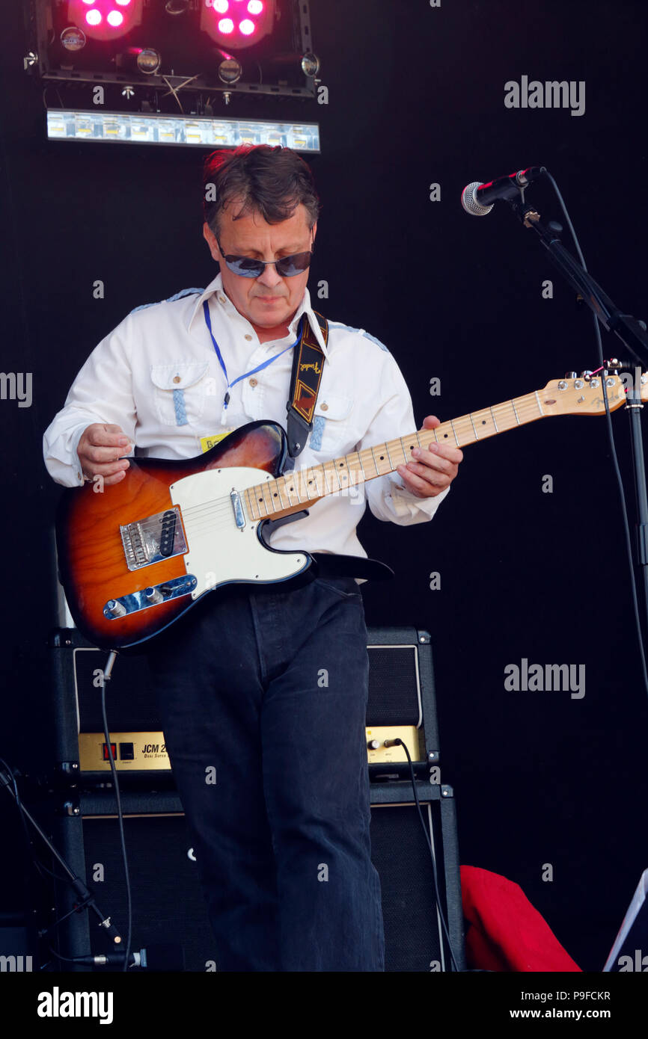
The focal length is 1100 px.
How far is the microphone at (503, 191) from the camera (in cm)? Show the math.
Opposite edges: (461, 195), (545, 172)
Physical size across the view ≈ 18.7 cm
Size in pixels = √((545 - 461)² + (195 - 172)²) = 87 px
Distance = focal length · physical size / size in pixels = 1100 · 18.7 / 87 = 236.4 cm
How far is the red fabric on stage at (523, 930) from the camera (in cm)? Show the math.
Opposite edges: (471, 966), (579, 967)
Physical size across the view ≈ 28.9 cm
Size in pixels = √((579 - 471)² + (967 - 966)²) = 108 px
Distance = focal length · physical size / size in pixels = 1100 · 28.9 / 108 = 294.4 cm
